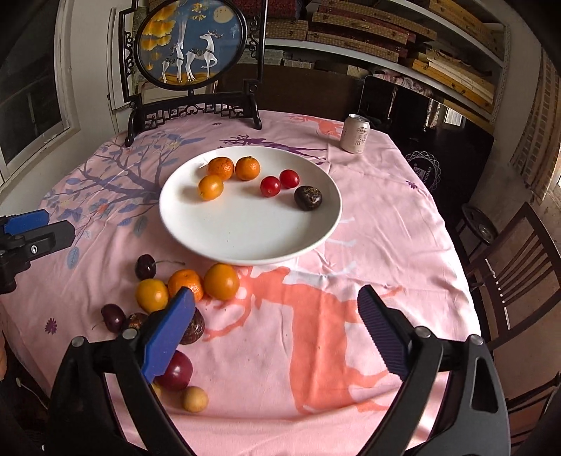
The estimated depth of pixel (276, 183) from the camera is 31.2 cm.
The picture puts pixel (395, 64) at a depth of 82.2 cm.
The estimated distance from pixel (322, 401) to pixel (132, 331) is 17.2 cm.
